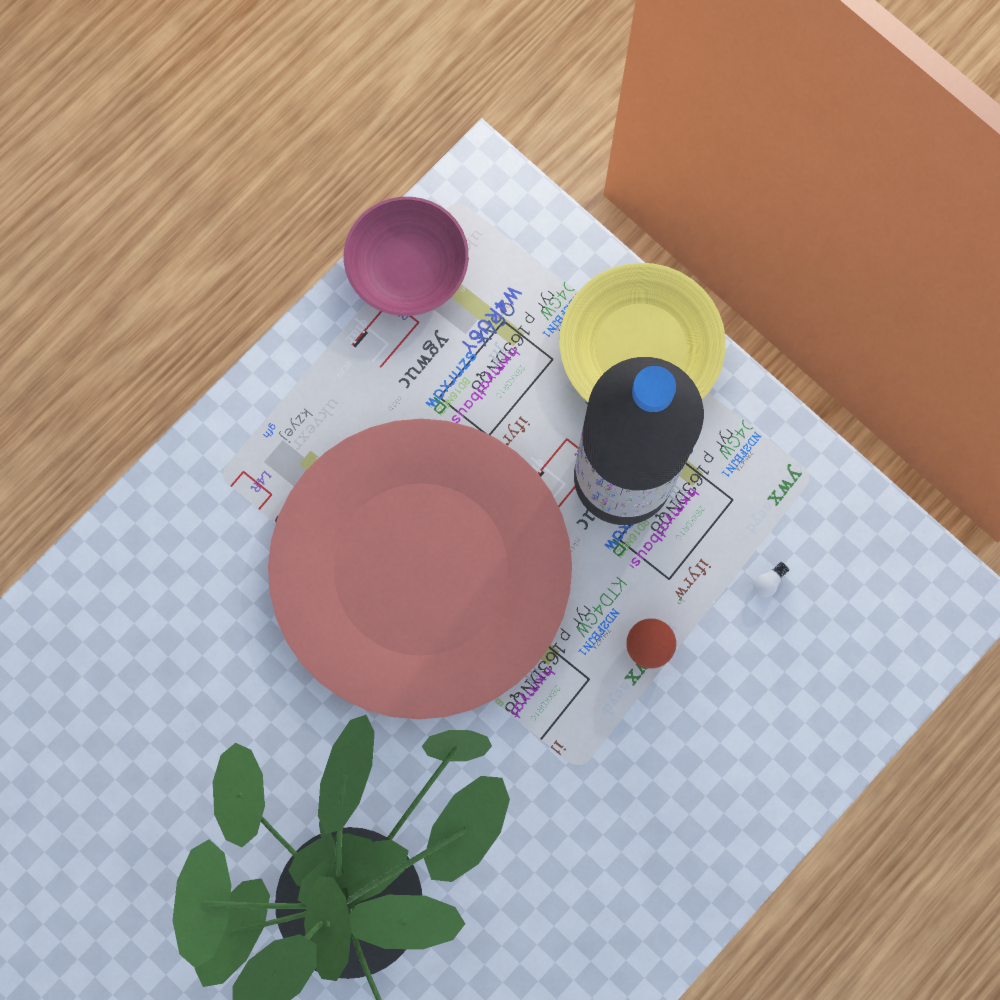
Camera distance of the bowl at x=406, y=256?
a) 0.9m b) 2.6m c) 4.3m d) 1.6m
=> d
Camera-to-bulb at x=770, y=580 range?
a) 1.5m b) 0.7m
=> a
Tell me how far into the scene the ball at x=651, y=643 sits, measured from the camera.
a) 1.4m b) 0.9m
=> a
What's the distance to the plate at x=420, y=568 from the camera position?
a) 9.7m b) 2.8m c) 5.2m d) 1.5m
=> d
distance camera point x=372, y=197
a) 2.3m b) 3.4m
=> a
